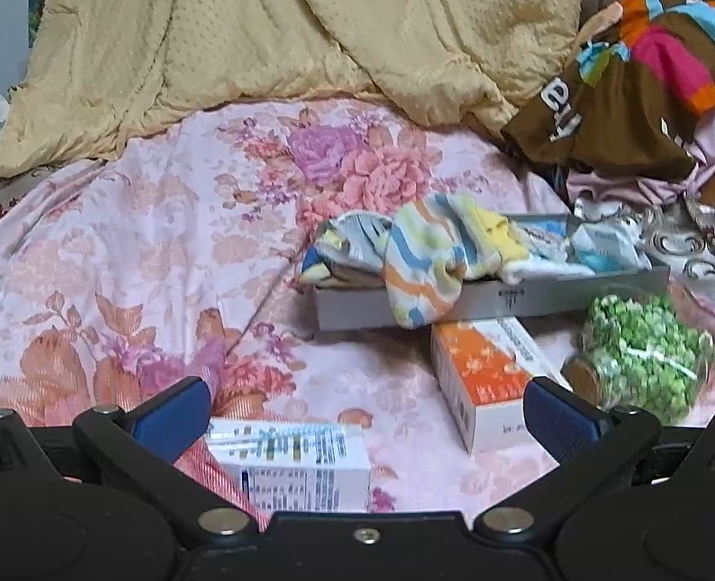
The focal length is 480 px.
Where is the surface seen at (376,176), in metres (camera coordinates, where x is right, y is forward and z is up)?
(0.029, 0.721, 0.172)

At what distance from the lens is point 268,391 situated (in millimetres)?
366

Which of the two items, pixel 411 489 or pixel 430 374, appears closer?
pixel 411 489

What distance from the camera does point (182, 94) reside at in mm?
731

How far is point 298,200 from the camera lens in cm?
64.5

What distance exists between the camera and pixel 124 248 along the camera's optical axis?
0.44m

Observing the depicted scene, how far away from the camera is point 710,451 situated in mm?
69

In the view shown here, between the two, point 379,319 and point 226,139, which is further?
point 226,139

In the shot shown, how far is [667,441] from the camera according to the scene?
8.2 centimetres

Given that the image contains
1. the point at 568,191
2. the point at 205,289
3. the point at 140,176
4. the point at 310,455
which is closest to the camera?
the point at 310,455

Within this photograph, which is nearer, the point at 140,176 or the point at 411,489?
the point at 411,489

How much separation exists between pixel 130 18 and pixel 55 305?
31.52 inches

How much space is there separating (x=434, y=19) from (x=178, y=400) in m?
1.01

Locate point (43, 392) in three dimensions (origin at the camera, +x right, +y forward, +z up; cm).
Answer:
(-18.2, 23.5, -6.1)

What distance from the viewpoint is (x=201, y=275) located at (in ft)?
1.62

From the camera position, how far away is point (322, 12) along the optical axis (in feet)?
2.73

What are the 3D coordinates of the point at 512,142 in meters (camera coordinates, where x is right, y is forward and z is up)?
(0.256, 0.744, 0.242)

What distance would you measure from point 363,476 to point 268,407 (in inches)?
4.33

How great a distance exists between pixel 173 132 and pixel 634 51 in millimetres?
749

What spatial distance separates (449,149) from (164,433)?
29.28 inches

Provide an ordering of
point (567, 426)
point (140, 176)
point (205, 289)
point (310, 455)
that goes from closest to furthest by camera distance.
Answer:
point (567, 426)
point (310, 455)
point (205, 289)
point (140, 176)

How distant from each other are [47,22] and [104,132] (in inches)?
18.45

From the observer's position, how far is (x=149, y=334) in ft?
1.22
